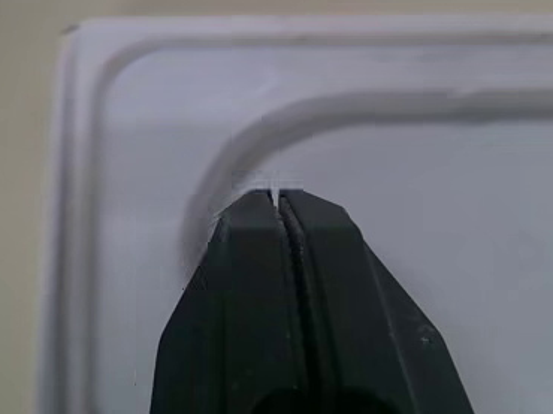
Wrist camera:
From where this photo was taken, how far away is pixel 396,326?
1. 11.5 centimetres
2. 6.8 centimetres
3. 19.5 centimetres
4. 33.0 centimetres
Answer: 2.
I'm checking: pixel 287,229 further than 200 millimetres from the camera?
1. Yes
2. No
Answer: 2.
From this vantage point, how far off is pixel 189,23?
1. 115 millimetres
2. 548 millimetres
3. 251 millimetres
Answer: 1.
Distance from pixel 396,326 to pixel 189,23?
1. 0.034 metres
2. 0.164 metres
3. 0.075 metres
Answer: 3.
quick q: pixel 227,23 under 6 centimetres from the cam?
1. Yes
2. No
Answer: 2.
